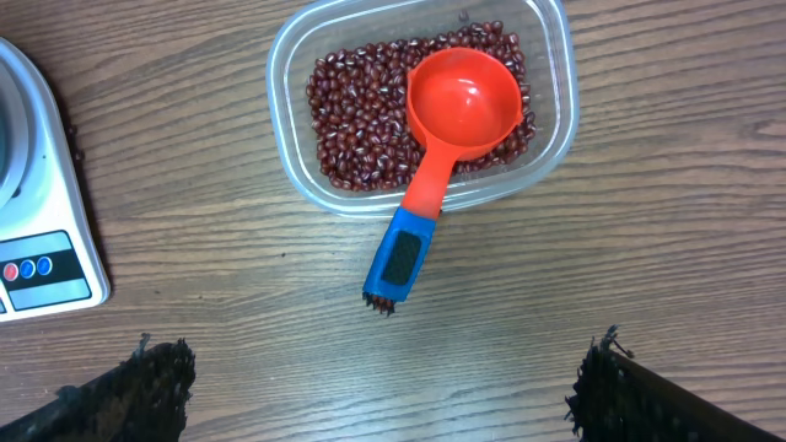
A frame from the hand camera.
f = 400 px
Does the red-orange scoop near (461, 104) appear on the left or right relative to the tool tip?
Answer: It's right for the red-orange scoop near (461, 104).
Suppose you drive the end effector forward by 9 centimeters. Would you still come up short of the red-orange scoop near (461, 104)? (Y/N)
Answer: Y
